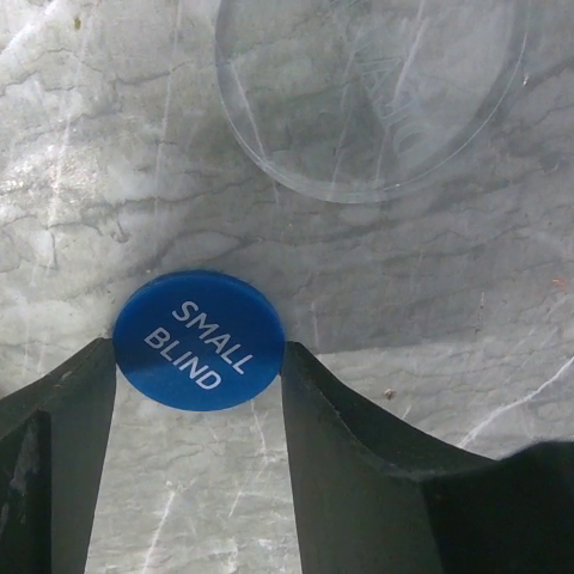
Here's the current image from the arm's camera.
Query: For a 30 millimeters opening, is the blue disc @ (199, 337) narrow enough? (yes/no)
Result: no
